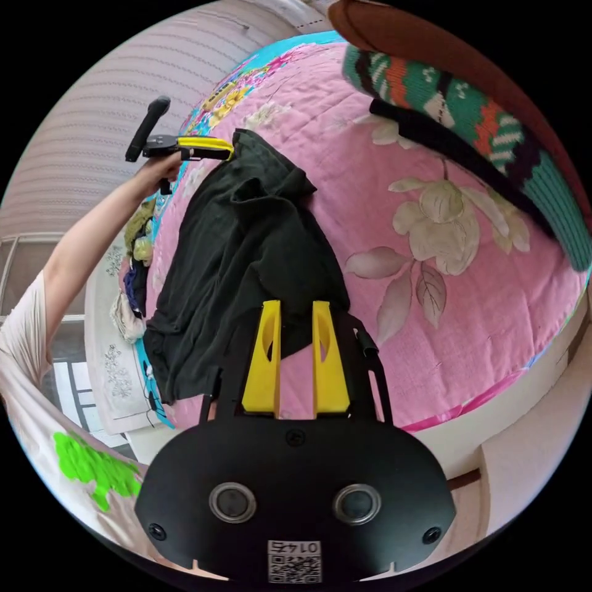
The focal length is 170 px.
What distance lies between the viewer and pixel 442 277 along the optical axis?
0.428 feet

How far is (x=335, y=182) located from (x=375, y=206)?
0.209ft

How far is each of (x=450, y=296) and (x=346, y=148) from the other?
222 millimetres

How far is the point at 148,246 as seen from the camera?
2.334 feet

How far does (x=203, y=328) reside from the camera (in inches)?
12.67

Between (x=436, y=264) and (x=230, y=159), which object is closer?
(x=436, y=264)

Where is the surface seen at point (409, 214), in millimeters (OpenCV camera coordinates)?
(116, -90, 143)

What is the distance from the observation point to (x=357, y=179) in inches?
6.68

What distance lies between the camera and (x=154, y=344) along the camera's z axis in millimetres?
597

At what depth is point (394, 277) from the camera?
15.6cm

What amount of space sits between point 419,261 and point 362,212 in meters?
0.081

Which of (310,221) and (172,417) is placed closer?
(310,221)

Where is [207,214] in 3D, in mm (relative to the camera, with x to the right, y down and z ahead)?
(-212, -205, 344)

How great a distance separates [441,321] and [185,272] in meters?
0.532

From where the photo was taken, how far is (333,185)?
18.7cm

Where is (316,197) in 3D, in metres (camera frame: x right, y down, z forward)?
(0.025, -0.134, 0.200)

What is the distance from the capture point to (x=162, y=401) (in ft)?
2.077

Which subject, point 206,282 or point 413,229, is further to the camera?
point 206,282

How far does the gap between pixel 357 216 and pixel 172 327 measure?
22.39 inches

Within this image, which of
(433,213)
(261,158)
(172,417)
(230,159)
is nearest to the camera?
(433,213)

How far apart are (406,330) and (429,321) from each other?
0.083ft

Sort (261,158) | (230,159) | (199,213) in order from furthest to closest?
1. (199,213)
2. (230,159)
3. (261,158)

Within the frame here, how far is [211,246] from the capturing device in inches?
12.98
